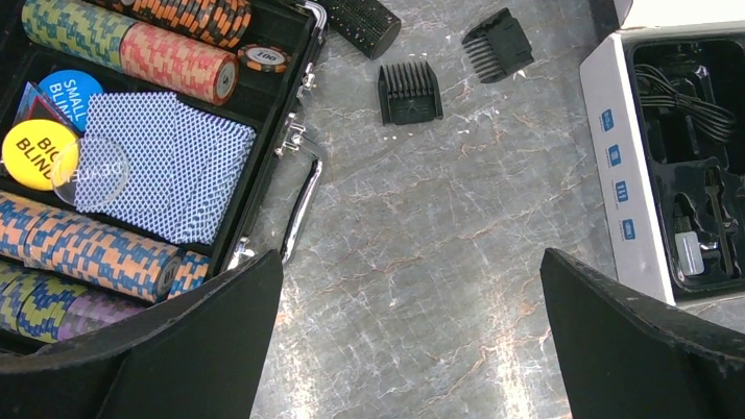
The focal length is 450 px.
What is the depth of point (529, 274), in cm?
36.6
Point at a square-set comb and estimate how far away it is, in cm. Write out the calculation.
Position in the image: (497, 47)
Edges: (471, 61), (524, 32)
Apparent size = √((524 − 471)² + (61 − 32)²) = 60 px
Real size ≈ 4.8 cm
Distance = focal length × real size ÷ apparent size = 450 × 4.8 ÷ 60 = 36.0 cm
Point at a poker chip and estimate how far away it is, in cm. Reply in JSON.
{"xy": [177, 5], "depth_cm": 32.1}
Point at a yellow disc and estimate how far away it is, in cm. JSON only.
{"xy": [40, 137], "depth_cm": 31.3}
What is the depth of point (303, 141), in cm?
33.4
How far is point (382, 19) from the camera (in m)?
0.343
